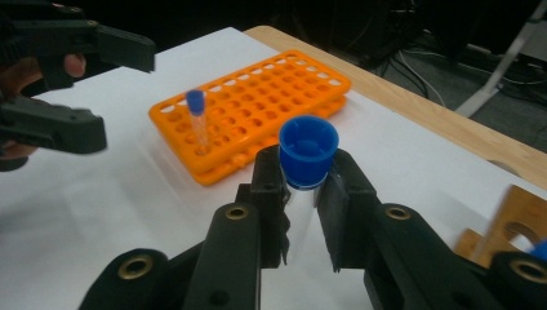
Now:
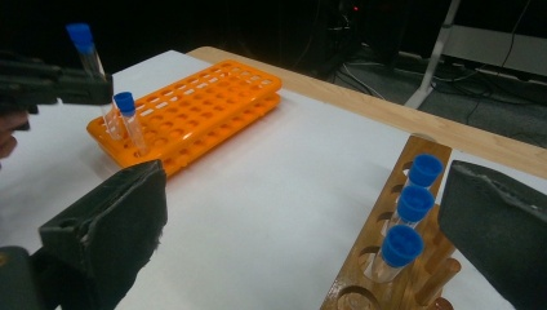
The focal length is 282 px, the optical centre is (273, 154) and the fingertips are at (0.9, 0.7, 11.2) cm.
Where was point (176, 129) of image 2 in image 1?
[238, 127]
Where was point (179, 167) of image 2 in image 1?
[237, 167]
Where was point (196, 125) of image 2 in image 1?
[260, 126]
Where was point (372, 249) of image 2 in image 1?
out of view
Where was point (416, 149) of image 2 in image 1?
[519, 205]
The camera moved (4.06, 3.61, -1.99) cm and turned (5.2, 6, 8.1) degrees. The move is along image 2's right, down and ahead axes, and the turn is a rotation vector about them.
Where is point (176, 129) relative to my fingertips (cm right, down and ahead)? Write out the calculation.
Same point in image 1: (238, 127)
Lens distortion: small
With the camera's turn undone = (238, 127) rotated by (-5.2, -6, -8.1) degrees = (206, 160)
Shift in y = 160 - 129 = 31 px
Pixels from centre = 160 - 154 = 6 px
Depth = (focal length * move down - pixels from centre * move ahead) / shift = (282 * 3.61 - 6 * (-1.99)) / 31 = (1018.02 - (-11.94)) / 31 = 1029.96 / 31 = 33.2 cm
Right of the camera = (x - centre x) * depth / focal length = (176 - 273) * 33.2 / 282 = -11.4 cm
Down from the camera = (y - centre y) * depth / focal length = (129 - 154) * 33.2 / 282 = -2.9 cm
From the fingertips = (right, down, depth) - fingertips = (-11.4, -2.9, 33.2) - (0.9, 0.7, 11.2) = (-12.3, -3.6, 22.0) cm
Between the fingers? no
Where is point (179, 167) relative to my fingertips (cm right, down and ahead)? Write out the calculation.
Same point in image 1: (237, 167)
Lens distortion: small
With the camera's turn undone = (237, 167) rotated by (-5.2, -6, -8.1) degrees = (210, 200)
Shift in y = 200 - 167 = 33 px
Pixels from centre = 200 - 154 = 46 px
Depth = (focal length * move down - pixels from centre * move ahead) / shift = (282 * 3.61 - 46 * (-1.99)) / 33 = (1018.02 - (-91.54)) / 33 = 1109.56 / 33 = 33.6 cm
Right of the camera = (x - centre x) * depth / focal length = (179 - 273) * 33.6 / 282 = -11.2 cm
Down from the camera = (y - centre y) * depth / focal length = (167 - 154) * 33.6 / 282 = 1.5 cm
From the fingertips = (right, down, depth) - fingertips = (-11.2, 1.5, 33.6) - (0.9, 0.7, 11.2) = (-12.1, 0.8, 22.4) cm
Between the fingers? no
